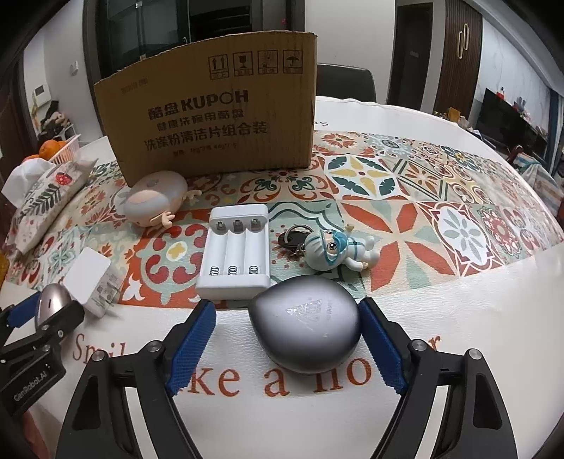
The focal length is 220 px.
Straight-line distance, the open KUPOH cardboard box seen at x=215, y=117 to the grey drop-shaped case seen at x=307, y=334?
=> approx 19.6 centimetres
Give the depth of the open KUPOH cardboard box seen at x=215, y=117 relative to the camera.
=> That's 17.4 centimetres.
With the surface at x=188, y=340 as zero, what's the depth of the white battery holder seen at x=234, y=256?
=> By about 6.8 centimetres.
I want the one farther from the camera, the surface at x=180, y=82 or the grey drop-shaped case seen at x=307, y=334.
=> Probably the surface at x=180, y=82.
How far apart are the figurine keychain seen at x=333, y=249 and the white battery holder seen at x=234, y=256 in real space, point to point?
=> Roughly 6.6 centimetres.
